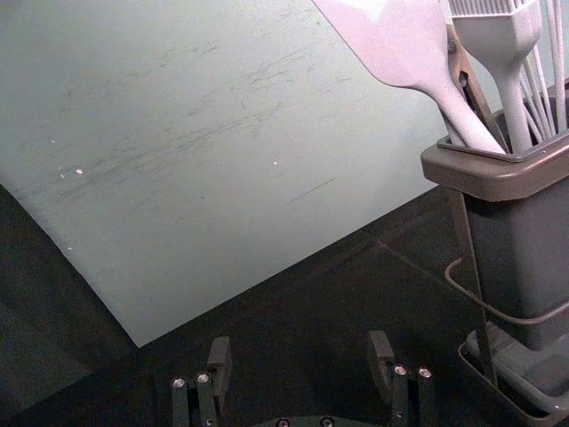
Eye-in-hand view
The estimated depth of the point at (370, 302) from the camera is 16.9 inches.
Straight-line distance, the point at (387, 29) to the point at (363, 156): 24.0 inches.
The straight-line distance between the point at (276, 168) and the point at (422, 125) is 14.2 inches.
